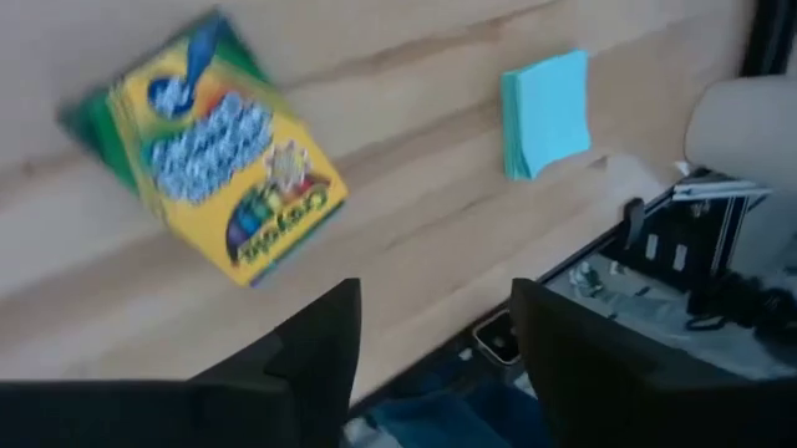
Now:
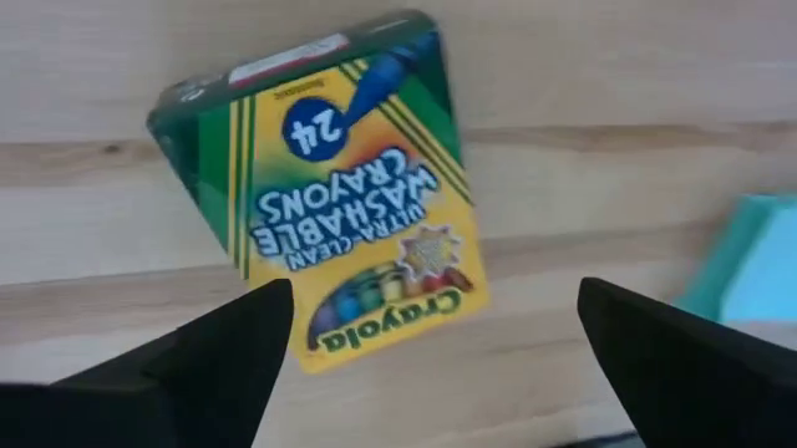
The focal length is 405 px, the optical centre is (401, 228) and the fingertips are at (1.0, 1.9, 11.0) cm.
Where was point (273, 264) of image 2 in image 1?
[179, 205]
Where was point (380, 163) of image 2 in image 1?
[225, 107]
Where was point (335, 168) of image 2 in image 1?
[195, 119]
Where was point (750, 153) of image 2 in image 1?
[488, 44]
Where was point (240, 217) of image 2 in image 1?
[143, 172]
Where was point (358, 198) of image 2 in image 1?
[219, 138]
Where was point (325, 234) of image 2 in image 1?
[207, 172]
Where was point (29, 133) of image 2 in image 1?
out of view
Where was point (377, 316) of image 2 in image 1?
[273, 224]
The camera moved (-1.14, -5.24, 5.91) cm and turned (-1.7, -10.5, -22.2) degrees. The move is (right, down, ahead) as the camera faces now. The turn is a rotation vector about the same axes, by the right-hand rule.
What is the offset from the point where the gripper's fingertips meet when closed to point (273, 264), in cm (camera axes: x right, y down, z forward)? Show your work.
Match in image 1: (179, 205)
Lens distortion: small
With the camera's turn undone = (179, 205) rotated by (1.7, 10.5, 22.2) degrees = (290, 132)
Disparity in y = 132 - 264 = -132 px
Pixels from centre = 132 - 228 = -96 px
Depth = (focal length * move down - pixels from centre * move ahead) / disparity = (405 * (-5.24) - (-96) * 5.91) / (-132) = (-2122.2 - (-567.36)) / (-132) = -1554.84 / (-132) = 11.8 cm
Right of the camera = (x - centre x) * depth / focal length = (273 - 401) * 11.8 / 405 = -3.7 cm
Down from the camera = (y - centre y) * depth / focal length = (264 - 228) * 11.8 / 405 = 1.0 cm
Offset = (right, down, depth) - fingertips = (-3.7, 1.0, 11.8) - (1.0, 1.9, 11.0) = (-4.7, -0.9, 0.8) cm
Would the fingertips close on that exact spot? maybe
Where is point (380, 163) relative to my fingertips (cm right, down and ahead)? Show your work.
Match in image 1: (225, 107)
Lens distortion: small
With the camera's turn undone = (225, 107) rotated by (1.7, 10.5, 22.2) degrees = (362, 58)
Disparity in y = 58 - 163 = -105 px
Pixels from centre = 58 - 228 = -170 px
Depth = (focal length * move down - pixels from centre * move ahead) / disparity = (405 * (-5.24) - (-170) * 5.91) / (-105) = (-2122.2 - (-1004.7)) / (-105) = -1117.5 / (-105) = 10.6 cm
Right of the camera = (x - centre x) * depth / focal length = (380 - 401) * 10.6 / 405 = -0.5 cm
Down from the camera = (y - centre y) * depth / focal length = (163 - 228) * 10.6 / 405 = -1.7 cm
Offset = (right, down, depth) - fingertips = (-0.5, -1.7, 10.6) - (1.0, 1.9, 11.0) = (-1.5, -3.6, -0.4) cm
Would the fingertips close on that exact spot? no
